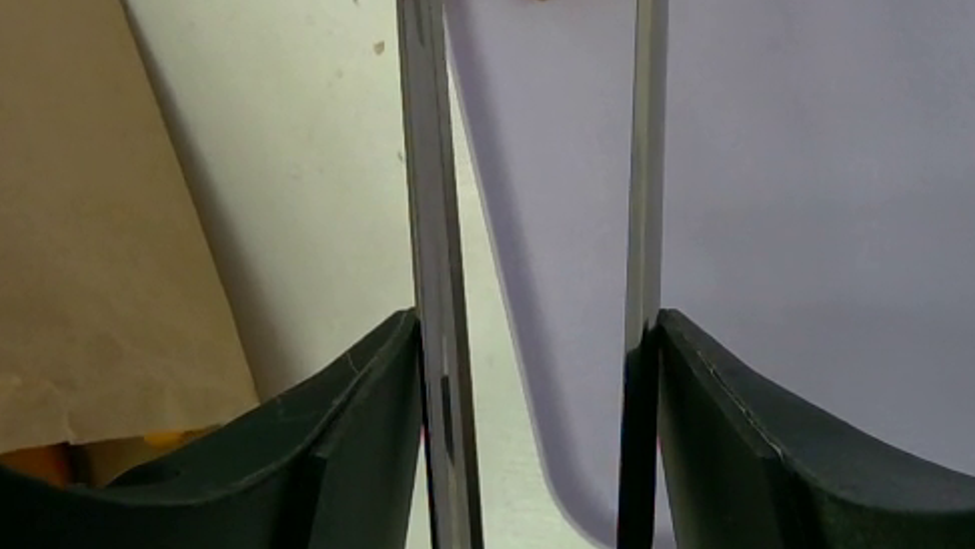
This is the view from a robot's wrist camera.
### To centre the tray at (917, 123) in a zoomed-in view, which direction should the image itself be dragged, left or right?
Left.

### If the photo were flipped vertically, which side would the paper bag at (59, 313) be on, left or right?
Left.

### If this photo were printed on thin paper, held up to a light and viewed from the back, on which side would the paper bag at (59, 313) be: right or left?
Right.

